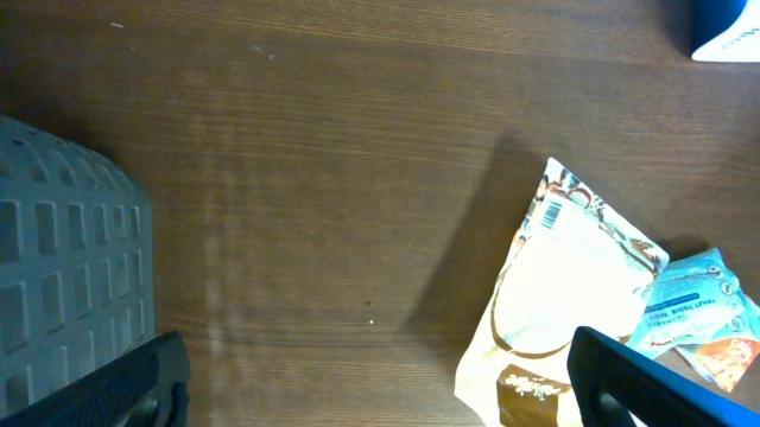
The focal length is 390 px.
To reach the grey crate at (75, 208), the hand has to go left.
